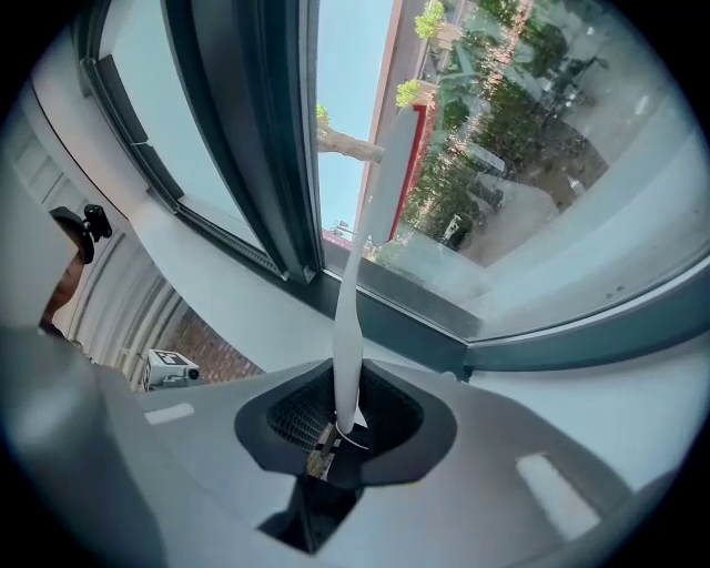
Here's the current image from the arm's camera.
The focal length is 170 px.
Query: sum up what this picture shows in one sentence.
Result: it's a round fisheye view of a gripper holding a white tool with a red edge by a window with greenery outside.
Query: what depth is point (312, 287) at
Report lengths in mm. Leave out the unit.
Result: 532
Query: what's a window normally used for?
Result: letting in light and air
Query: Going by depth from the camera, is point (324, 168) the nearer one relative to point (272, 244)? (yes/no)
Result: Yes.
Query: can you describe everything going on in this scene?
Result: a gripper is holding a white tool with a red edge up near a dark-framed window. through the glass there are green trees, a building and blue sky. on the left, part of a person wearing a dark cap is visible, along with a white device and some brickwork.
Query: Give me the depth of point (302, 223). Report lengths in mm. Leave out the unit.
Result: 331
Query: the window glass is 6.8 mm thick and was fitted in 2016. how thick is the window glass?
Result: the window glass is 6.8 mm thick.
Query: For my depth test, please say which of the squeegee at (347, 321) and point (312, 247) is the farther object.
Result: point (312, 247)
